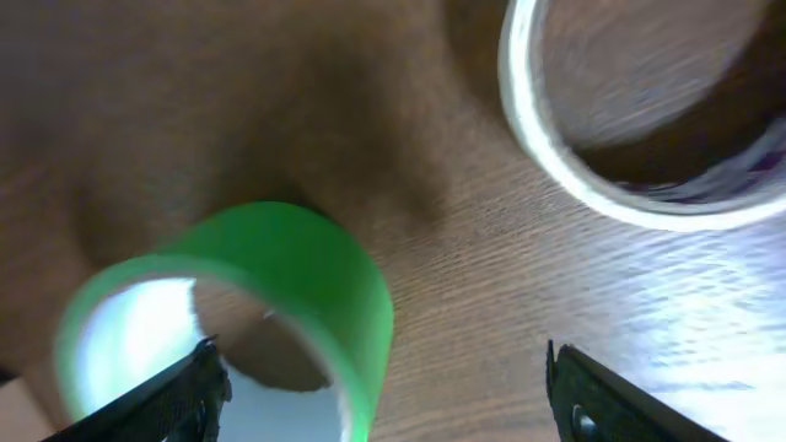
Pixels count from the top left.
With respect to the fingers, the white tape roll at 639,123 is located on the right.
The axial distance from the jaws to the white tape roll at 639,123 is 5cm.
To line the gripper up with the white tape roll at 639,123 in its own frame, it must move 5cm up.
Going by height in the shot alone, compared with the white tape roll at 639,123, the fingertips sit lower.
